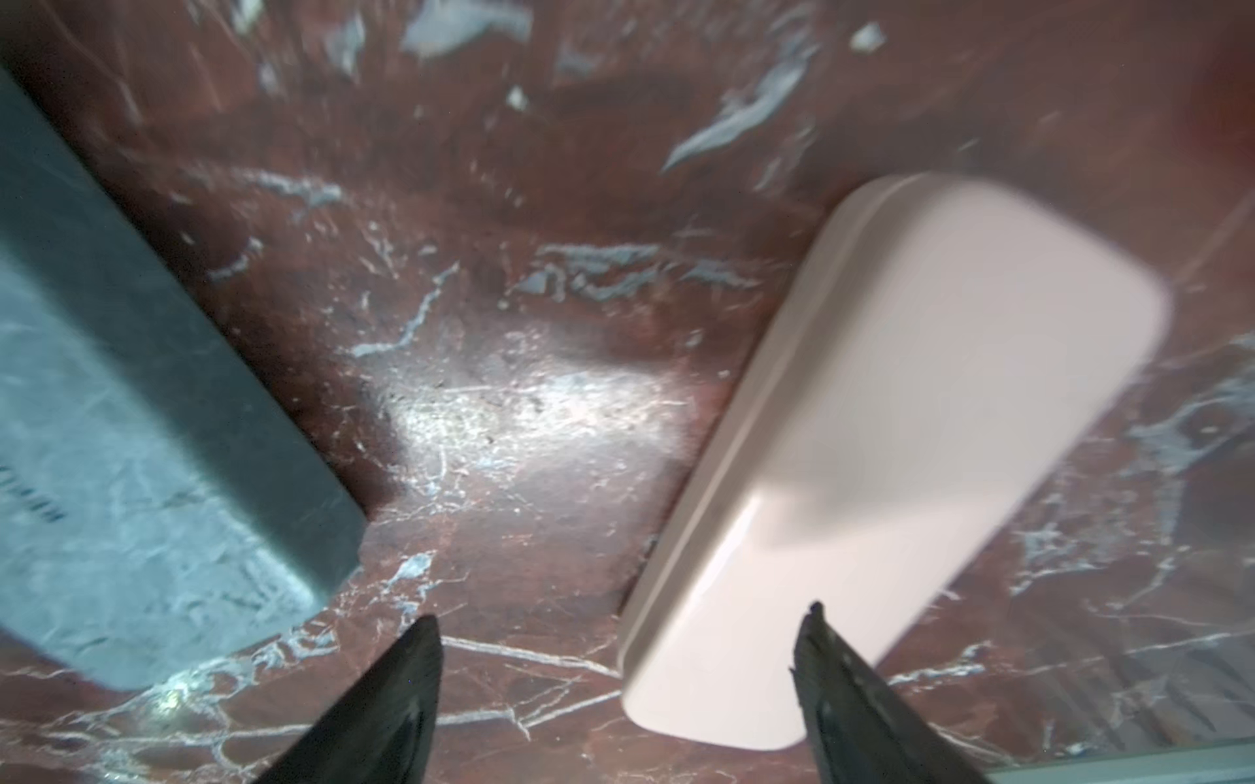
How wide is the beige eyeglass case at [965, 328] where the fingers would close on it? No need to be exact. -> Maybe 7 centimeters.
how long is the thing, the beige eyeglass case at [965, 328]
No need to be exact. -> Around 16 centimeters long.
